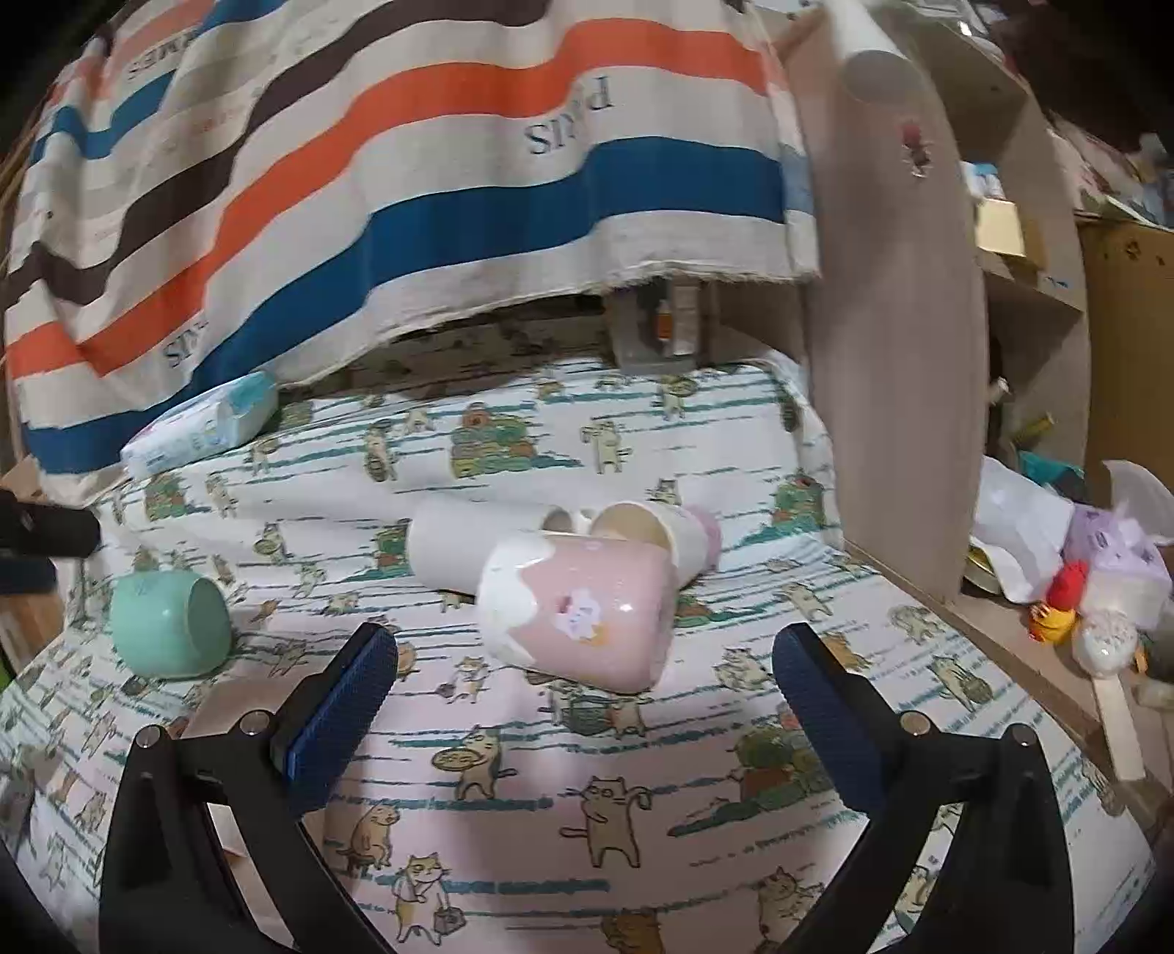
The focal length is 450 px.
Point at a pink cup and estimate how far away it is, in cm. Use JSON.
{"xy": [564, 604], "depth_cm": 21.4}
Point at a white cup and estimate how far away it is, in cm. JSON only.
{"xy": [454, 534], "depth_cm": 32.0}
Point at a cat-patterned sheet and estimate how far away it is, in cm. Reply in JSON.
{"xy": [507, 809], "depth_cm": 16.5}
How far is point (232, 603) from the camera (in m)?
0.36
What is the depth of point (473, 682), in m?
0.26
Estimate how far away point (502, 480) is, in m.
0.39
